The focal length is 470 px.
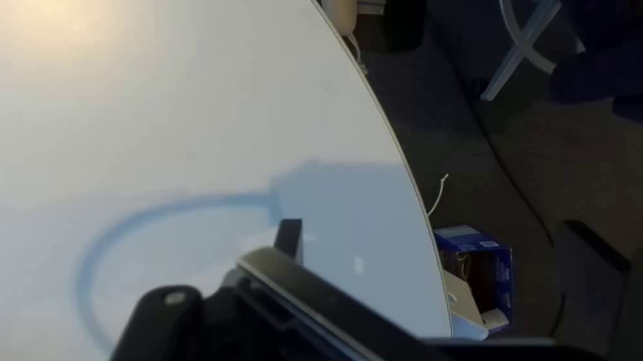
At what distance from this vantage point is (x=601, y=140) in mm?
1410

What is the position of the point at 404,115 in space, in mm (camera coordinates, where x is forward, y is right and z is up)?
(1306, 233, 183)

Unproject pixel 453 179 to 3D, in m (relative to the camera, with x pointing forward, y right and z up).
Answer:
(1.368, 0.390, 0.003)

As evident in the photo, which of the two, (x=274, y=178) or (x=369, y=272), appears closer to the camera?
(x=274, y=178)

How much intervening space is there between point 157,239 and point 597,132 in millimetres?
1491

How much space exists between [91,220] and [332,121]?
0.134 metres

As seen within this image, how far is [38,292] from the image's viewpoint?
0.244m

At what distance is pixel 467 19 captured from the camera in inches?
50.33

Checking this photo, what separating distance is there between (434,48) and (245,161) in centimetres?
114.2

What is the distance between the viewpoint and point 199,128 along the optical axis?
244mm

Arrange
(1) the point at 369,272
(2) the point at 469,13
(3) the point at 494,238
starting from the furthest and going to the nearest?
1. (3) the point at 494,238
2. (2) the point at 469,13
3. (1) the point at 369,272

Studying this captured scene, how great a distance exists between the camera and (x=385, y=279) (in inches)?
11.20

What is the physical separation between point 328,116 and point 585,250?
0.510 ft

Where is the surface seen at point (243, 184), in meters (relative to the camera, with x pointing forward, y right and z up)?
(0.255, -0.042, -0.002)

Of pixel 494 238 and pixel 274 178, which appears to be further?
pixel 494 238

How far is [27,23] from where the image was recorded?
221mm

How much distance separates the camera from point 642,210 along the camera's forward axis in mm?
1486

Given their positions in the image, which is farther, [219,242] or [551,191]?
[551,191]

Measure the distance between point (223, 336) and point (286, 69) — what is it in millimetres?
166

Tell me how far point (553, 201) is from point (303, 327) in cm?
151.4

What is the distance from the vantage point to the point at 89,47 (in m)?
0.227

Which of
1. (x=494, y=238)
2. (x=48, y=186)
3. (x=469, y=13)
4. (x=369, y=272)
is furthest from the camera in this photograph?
(x=494, y=238)

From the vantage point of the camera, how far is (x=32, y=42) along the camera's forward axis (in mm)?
223
